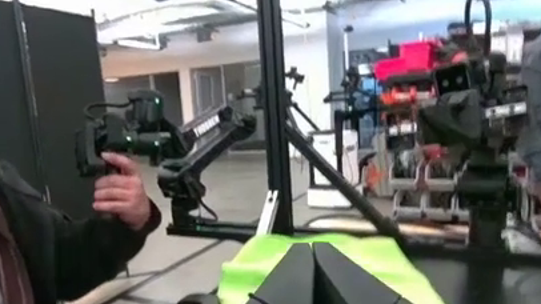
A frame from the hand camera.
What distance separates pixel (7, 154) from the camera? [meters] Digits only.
1.99
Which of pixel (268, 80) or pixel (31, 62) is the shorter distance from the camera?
pixel (268, 80)
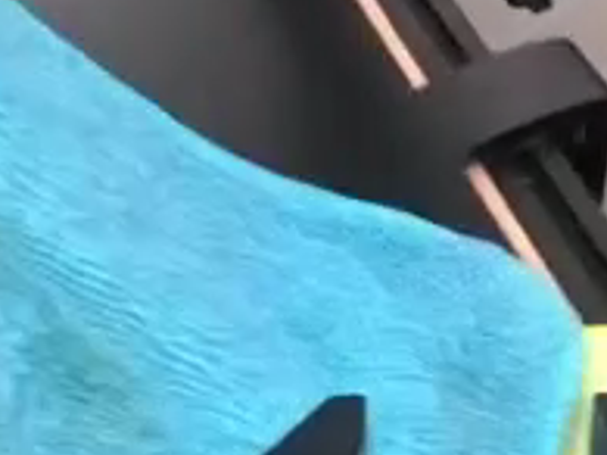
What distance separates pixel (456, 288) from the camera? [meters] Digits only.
0.22
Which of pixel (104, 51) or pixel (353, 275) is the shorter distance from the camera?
pixel (353, 275)
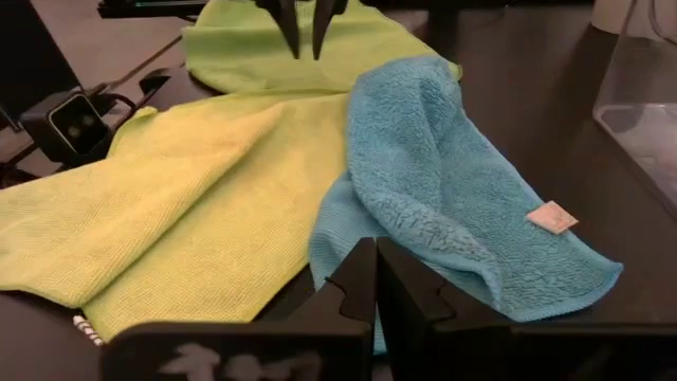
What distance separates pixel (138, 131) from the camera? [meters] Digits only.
0.30
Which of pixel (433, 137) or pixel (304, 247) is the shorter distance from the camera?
pixel (304, 247)
